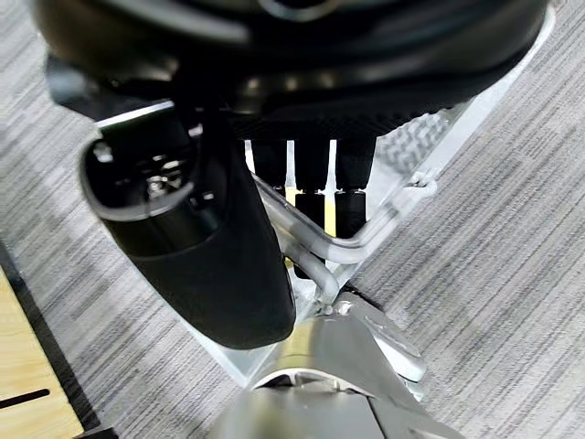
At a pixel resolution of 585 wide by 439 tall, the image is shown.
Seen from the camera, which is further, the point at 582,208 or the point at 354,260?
the point at 582,208

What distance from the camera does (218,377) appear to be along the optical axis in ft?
2.026

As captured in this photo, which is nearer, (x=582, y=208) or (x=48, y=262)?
(x=582, y=208)

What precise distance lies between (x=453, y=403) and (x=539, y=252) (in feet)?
1.119

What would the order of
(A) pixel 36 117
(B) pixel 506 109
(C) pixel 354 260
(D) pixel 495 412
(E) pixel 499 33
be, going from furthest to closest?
(A) pixel 36 117, (B) pixel 506 109, (D) pixel 495 412, (C) pixel 354 260, (E) pixel 499 33

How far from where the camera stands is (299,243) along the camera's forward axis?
0.353 ft

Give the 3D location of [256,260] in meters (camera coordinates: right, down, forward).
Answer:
(-0.009, 0.008, 0.069)

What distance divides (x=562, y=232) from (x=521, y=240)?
0.078 metres

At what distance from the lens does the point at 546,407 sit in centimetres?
48.7

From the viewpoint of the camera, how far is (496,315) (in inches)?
21.26

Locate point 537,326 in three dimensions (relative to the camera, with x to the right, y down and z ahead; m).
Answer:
(0.465, 0.187, 0.521)

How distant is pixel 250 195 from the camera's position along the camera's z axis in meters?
0.064

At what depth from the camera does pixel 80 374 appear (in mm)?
682

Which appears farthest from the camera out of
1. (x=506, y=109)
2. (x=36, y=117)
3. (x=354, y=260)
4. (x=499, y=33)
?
(x=36, y=117)

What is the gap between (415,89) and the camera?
5.3 centimetres

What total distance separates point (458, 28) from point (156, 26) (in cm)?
4.7

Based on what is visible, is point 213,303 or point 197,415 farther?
point 197,415

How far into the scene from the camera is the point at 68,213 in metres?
0.841

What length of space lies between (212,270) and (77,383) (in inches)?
34.48

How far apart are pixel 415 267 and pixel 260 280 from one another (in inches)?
23.28

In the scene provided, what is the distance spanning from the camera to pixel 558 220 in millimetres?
558

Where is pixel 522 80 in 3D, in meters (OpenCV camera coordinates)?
(0.549, -0.350, 0.654)

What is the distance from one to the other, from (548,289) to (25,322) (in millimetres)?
1232
